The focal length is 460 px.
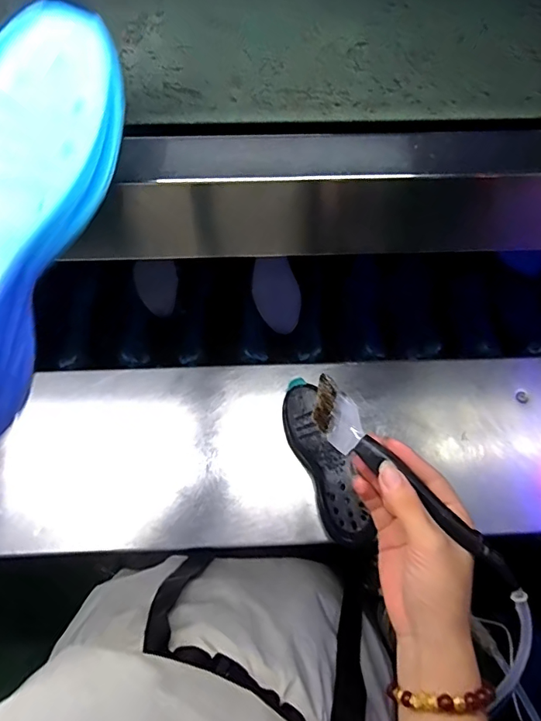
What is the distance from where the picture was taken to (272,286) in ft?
2.435

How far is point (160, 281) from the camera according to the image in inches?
28.93

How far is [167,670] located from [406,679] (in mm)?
148

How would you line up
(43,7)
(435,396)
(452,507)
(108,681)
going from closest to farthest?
(43,7) < (108,681) < (452,507) < (435,396)

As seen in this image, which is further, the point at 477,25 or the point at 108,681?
the point at 477,25

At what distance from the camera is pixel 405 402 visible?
0.672 m

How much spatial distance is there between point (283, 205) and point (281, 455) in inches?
19.09

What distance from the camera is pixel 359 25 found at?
0.354 m

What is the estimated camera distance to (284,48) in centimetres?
34.5

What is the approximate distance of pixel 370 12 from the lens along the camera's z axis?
1.180 feet

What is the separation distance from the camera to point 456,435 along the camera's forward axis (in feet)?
2.153

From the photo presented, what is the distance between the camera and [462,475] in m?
0.650

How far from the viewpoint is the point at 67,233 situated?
25.4 cm

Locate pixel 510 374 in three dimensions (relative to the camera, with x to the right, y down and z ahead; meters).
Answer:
(0.364, 0.017, 0.682)

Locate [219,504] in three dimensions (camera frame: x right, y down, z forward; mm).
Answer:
(-64, 182, 631)

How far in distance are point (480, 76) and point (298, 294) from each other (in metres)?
0.442

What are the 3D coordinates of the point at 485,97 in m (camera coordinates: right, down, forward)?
(0.166, -0.203, 0.321)

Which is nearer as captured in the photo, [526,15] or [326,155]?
[326,155]

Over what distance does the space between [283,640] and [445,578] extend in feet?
0.617

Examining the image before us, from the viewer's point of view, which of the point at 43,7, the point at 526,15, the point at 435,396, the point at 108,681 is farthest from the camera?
the point at 435,396

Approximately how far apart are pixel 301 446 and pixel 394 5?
51.1 centimetres

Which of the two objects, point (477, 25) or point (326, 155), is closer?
point (326, 155)

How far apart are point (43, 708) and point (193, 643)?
13.9 centimetres
